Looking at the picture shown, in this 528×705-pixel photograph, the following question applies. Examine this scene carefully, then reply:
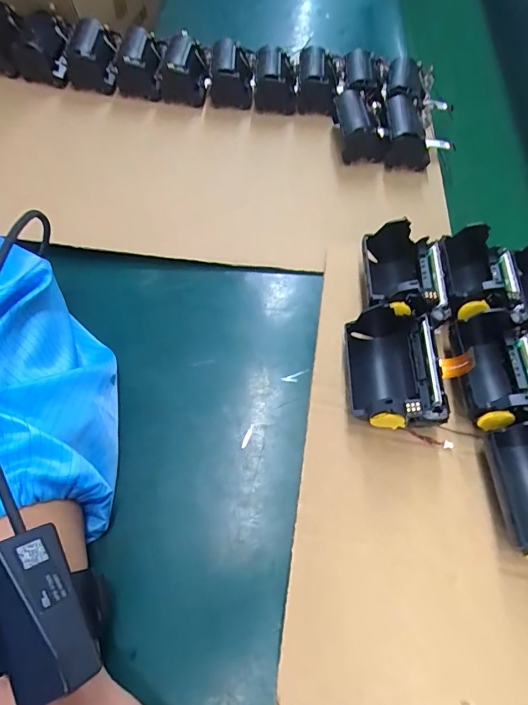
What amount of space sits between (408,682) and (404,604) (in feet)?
0.11

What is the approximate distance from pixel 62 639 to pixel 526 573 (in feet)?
0.78

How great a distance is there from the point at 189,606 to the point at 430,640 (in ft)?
0.47

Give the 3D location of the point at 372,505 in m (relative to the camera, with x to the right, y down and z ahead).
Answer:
(0.063, 0.088, 0.244)

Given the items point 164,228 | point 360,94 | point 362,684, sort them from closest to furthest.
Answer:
point 362,684, point 360,94, point 164,228

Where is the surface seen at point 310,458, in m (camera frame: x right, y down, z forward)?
(0.028, 0.063, 0.253)

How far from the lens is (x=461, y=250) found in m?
0.31

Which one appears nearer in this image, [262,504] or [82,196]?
[262,504]

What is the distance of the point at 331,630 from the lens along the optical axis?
0.712 feet

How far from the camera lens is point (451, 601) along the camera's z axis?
227mm

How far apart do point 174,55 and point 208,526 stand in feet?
1.46

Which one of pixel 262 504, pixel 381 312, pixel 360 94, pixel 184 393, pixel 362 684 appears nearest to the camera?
pixel 362 684

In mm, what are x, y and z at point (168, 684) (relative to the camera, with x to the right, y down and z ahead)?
(-55, 192, 245)

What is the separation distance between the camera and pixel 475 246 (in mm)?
311

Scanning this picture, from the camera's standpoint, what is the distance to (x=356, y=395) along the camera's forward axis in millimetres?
257

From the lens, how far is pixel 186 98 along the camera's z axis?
1.527 ft

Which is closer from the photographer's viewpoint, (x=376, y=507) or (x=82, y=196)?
(x=376, y=507)

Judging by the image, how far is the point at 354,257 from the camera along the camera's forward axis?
32.4cm

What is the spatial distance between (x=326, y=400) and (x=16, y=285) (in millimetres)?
211

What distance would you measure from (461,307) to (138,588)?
0.28 metres

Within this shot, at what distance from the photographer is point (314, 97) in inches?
17.90

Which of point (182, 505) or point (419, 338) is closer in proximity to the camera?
point (419, 338)

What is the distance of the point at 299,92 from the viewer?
457 mm
